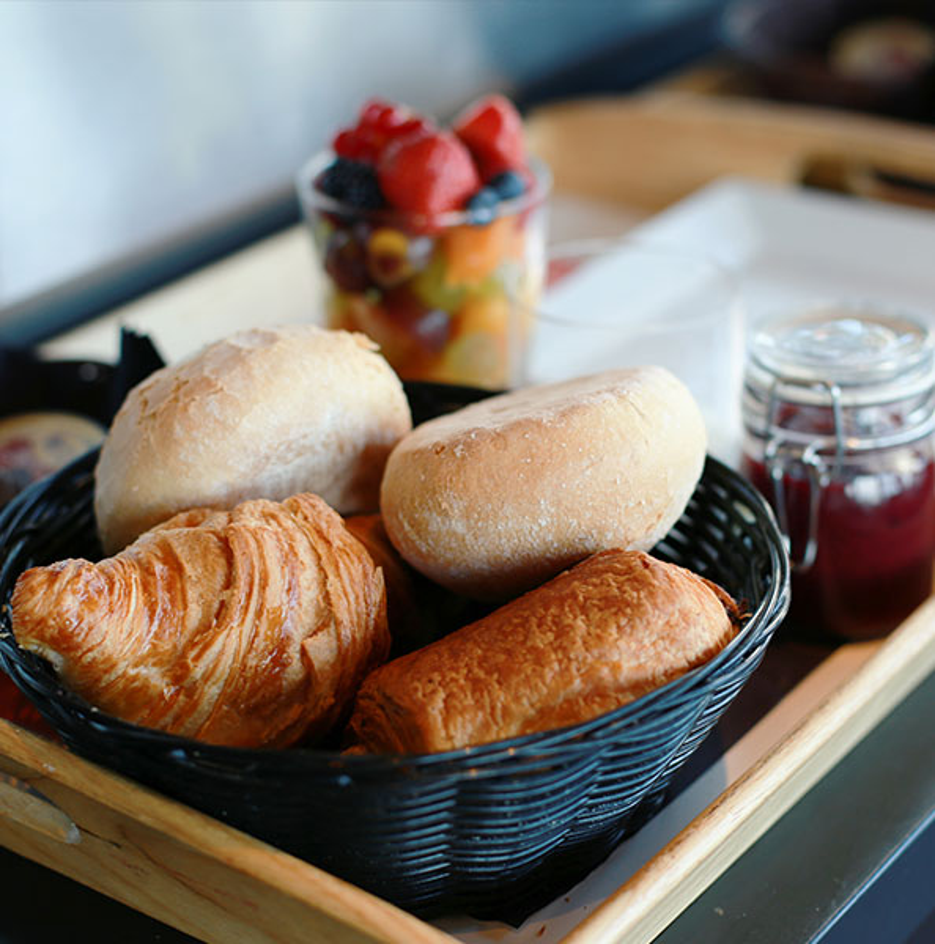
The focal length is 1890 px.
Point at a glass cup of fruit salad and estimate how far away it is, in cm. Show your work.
Position in the image: (433, 236)
Edges: (392, 104), (471, 384)
Size in the image = √((471 − 392)² + (384 − 104)²) = 291 px
Physical size ≈ 10.2 cm
Distance = focal length × physical size ÷ size in the image = 1890 × 10.2 ÷ 291 = 66.2 cm
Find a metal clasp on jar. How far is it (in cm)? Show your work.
Position in the image: (806, 460)
Edges: (798, 571), (808, 384)
Size in the image = √((808 − 798)² + (571 − 384)²) = 187 px
Physical size ≈ 5.6 cm
Distance = focal length × physical size ÷ size in the image = 1890 × 5.6 ÷ 187 = 56.6 cm
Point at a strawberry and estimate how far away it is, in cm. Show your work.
Position in the image: (427, 173)
Edges: (376, 169), (477, 177)
Size in the image = √((477 − 376)² + (177 − 169)²) = 101 px
Physical size ≈ 3.4 cm
Distance = focal length × physical size ÷ size in the image = 1890 × 3.4 ÷ 101 = 63.6 cm
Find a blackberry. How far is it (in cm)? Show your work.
Position in the image: (351, 184)
Edges: (323, 170), (384, 199)
Size in the image = √((384 − 323)² + (199 − 170)²) = 68 px
Physical size ≈ 2.3 cm
Distance = focal length × physical size ÷ size in the image = 1890 × 2.3 ÷ 68 = 63.9 cm
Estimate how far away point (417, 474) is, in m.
0.498
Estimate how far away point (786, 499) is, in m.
0.566
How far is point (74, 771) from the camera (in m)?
0.475
